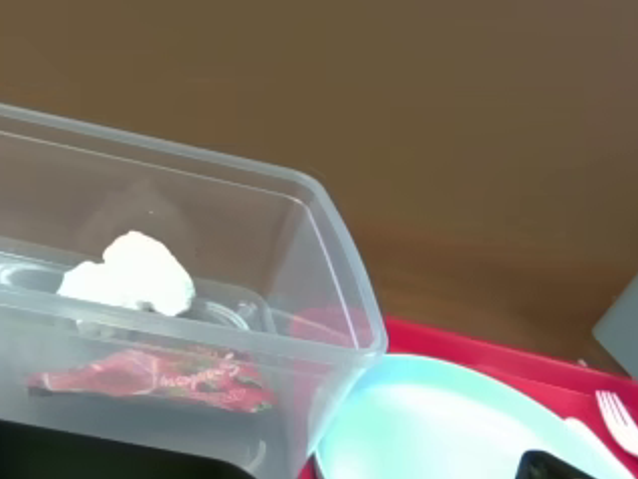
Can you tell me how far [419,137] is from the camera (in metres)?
0.635

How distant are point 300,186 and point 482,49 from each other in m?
0.281

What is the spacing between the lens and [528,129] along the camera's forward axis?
2.138ft

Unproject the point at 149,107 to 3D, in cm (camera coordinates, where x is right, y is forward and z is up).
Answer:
(-15.1, 57.0, 11.8)

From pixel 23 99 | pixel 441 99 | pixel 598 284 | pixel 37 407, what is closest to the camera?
pixel 37 407

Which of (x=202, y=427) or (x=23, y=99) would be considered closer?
(x=202, y=427)

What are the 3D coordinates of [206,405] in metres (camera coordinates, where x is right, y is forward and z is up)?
(-0.046, 0.264, -0.068)

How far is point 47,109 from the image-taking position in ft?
1.817

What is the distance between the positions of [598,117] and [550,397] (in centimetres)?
30.1

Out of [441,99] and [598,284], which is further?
[598,284]

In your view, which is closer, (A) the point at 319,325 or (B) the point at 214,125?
(A) the point at 319,325

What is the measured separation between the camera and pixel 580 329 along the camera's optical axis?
60.6cm

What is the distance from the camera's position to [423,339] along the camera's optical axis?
474 millimetres

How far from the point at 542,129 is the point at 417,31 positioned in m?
0.160

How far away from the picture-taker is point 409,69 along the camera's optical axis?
1.967ft

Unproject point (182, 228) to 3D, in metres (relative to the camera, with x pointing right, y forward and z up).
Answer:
(-0.089, 0.415, 0.007)

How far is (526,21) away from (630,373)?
30.2cm

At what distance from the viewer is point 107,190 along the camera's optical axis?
0.395m

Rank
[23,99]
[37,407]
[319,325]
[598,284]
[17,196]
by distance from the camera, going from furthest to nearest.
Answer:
[598,284] → [23,99] → [17,196] → [319,325] → [37,407]

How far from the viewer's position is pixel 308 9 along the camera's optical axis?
0.556 metres

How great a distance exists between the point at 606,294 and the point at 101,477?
56.8 centimetres

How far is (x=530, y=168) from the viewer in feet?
2.209

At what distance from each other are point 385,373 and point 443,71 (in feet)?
0.997
